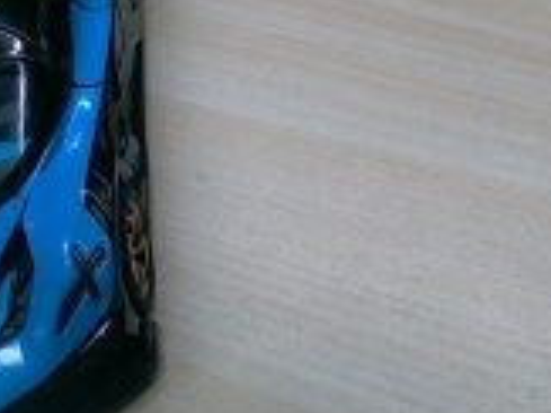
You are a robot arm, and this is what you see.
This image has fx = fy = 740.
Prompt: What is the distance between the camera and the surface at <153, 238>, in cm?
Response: It's about 14.3 centimetres away.

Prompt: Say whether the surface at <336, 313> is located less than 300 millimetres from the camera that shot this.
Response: yes

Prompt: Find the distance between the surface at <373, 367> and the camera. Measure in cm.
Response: About 12.4 centimetres from the camera.

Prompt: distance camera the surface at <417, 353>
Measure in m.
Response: Looks like 0.124 metres.

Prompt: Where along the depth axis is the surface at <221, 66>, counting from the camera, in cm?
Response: Its depth is about 17.0 centimetres.

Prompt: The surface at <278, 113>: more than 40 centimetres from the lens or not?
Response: no

